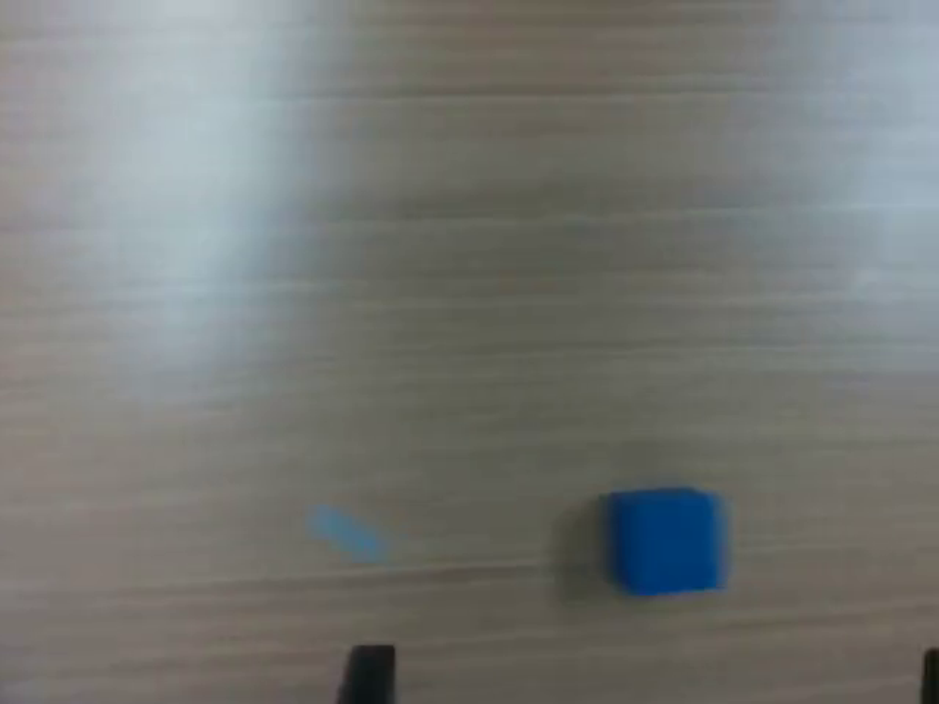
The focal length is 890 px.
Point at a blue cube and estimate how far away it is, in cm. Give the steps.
Position in the image: (666, 546)
Endpoints: (609, 541), (724, 541)
Apparent span = 724 - 609 = 115 px
Physical span ~ 3.2 cm
Distance = focal length * physical span / apparent span = 890 * 3.2 / 115 = 24.8 cm
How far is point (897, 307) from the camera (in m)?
0.278
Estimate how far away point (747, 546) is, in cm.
27.3
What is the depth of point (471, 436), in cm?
26.9
